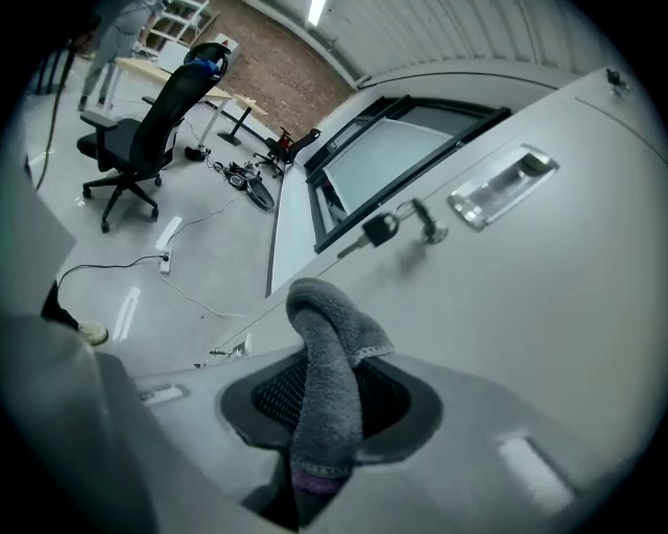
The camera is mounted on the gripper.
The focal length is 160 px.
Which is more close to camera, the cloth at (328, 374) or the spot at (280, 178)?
The cloth at (328, 374)
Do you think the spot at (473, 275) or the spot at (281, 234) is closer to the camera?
The spot at (473, 275)
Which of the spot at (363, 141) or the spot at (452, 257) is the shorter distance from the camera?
The spot at (452, 257)
